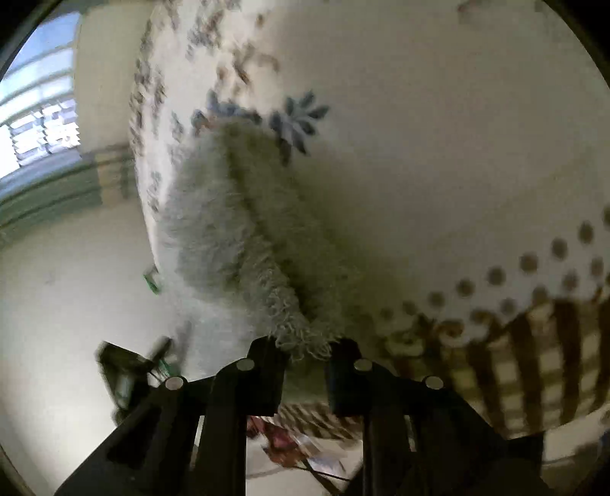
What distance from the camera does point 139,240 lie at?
72.53 inches

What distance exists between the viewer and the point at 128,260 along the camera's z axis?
5.640ft

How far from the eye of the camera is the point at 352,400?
0.227ft
